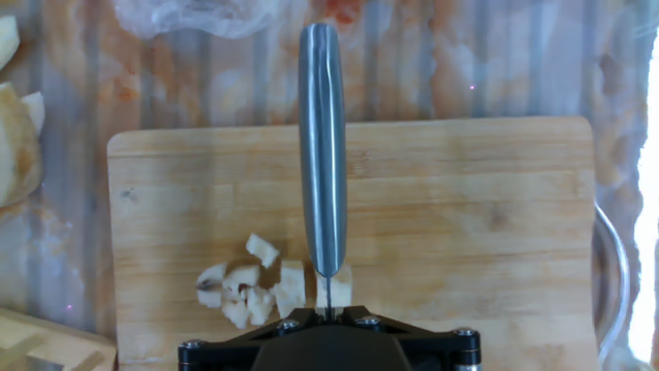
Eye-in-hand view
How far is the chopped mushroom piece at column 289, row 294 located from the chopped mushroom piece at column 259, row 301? 2.2 centimeters.
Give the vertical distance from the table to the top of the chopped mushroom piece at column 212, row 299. 3.5 centimeters.
